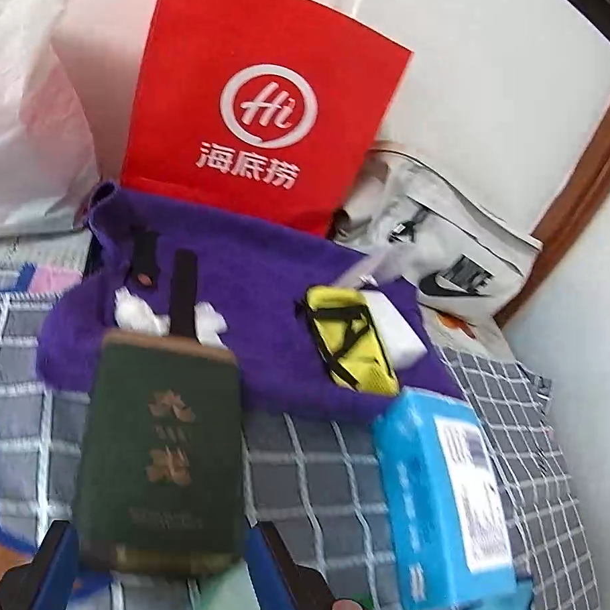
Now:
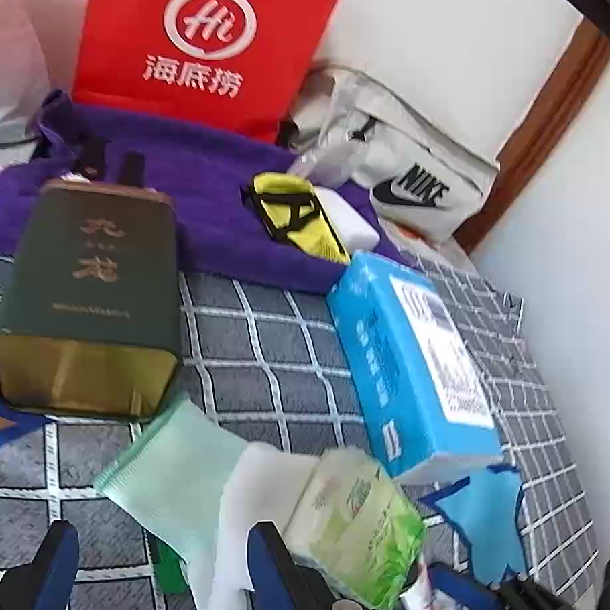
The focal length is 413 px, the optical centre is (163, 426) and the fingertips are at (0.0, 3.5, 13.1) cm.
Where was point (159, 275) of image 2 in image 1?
[226, 466]
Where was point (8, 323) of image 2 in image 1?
[89, 525]
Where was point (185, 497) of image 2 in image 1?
out of view
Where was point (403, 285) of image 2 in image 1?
[446, 425]
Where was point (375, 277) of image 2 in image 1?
[421, 421]
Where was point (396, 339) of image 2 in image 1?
[434, 492]
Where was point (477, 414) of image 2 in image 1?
[498, 555]
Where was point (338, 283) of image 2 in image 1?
[385, 415]
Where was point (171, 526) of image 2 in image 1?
out of view
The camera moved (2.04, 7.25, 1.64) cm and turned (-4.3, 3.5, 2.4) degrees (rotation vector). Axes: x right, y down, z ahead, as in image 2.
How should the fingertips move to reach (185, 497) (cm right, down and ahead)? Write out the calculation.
Same point in image 1: out of view, so can't triangulate
Depth by eye ≈ 18.7 cm
Right of the camera = (x − centre x) × depth ÷ focal length = (185 − 163) × 18.7 ÷ 413 = 1.0 cm
Down from the camera = (y − centre y) × depth ÷ focal length = (497 − 426) × 18.7 ÷ 413 = 3.2 cm
Offset = (right, down, depth) − fingertips = (1.0, 3.2, 18.7) − (0.0, 3.5, 13.1) = (1.0, -0.3, 5.6) cm
If I closed now, would that point be between the fingertips? no
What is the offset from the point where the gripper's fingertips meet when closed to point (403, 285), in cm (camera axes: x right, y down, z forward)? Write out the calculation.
Same point in image 1: (446, 425)
Lens distortion: too large to triangulate
Depth by eye ≈ 24.6 cm
Right of the camera ≈ 17.1 cm
Down from the camera ≈ -10.0 cm
Offset = (right, down, depth) − fingertips = (17.1, -10.0, 24.6) − (0.0, 3.5, 13.1) = (17.1, -13.5, 11.5) cm
If I closed now, would that point be between the fingertips? no
